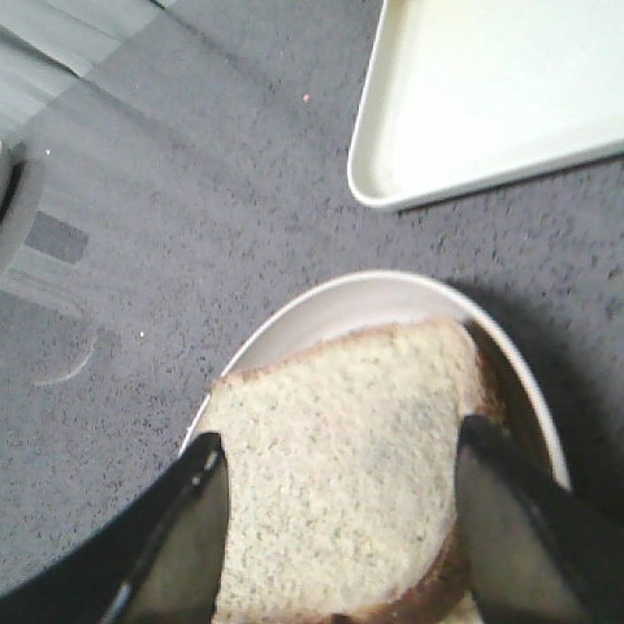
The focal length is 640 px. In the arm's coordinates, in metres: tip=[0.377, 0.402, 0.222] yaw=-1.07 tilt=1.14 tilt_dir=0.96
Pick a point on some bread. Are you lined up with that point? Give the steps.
Bread: pixel (339, 434)
Going straight down, the gripper lands at: (603, 555)
Gap right in the image: about -0.055 m
Gap up in the image: about 0.037 m
Image right, in the arm's axes = (cos(yaw), sin(yaw)) = (cos(-1.07), sin(-1.07)) = (0.480, -0.877)
Image up, in the arm's axes = (-sin(yaw), cos(yaw)) = (0.877, 0.480)
Move = gap right * image right + gap up * image up = -0.055 * (0.480, -0.877) + 0.037 * (0.877, 0.480) = (0.006, 0.066) m
Goal = tip + move = (0.377, 0.402) + (0.006, 0.066) = (0.383, 0.468) m
Distance to move = sqrt(0.006^2 + 0.066^2) = 0.066 m
Lined up (within 0.02 m)? 0.066 >= 0.02, so no
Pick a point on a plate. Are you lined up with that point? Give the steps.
Plate: pixel (354, 302)
Going straight down, the gripper lands at: (603, 555)
Gap right in the image: about -0.066 m
Gap up in the image: about 0.102 m
Image right, in the arm's axes = (cos(yaw), sin(yaw)) = (cos(-1.07), sin(-1.07)) = (0.480, -0.877)
Image up, in the arm's axes = (-sin(yaw), cos(yaw)) = (0.877, 0.480)
Move = gap right * image right + gap up * image up = -0.066 * (0.480, -0.877) + 0.102 * (0.877, 0.480) = (0.058, 0.107) m
Goal = tip + move = (0.377, 0.402) + (0.058, 0.107) = (0.435, 0.509) m
Distance to move = sqrt(0.058^2 + 0.107^2) = 0.122 m
Lined up (within 0.02 m)? 0.122 >= 0.02, so no
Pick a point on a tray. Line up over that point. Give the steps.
Tray: pixel (486, 94)
Going straight down, the gripper lands at: (603, 555)
Gap right in the image: about -0.001 m
Gap up in the image: about 0.185 m
Image right, in the arm's axes = (cos(yaw), sin(yaw)) = (cos(-1.07), sin(-1.07)) = (0.480, -0.877)
Image up, in the arm's axes = (-sin(yaw), cos(yaw)) = (0.877, 0.480)
Move = gap right * image right + gap up * image up = -0.001 * (0.480, -0.877) + 0.185 * (0.877, 0.480) = (0.162, 0.090) m
Goal = tip + move = (0.377, 0.402) + (0.162, 0.090) = (0.539, 0.492) m
Distance to move = sqrt(0.162^2 + 0.090^2) = 0.185 m
Lined up already (within 0.02 m)? 0.185 >= 0.02, so no
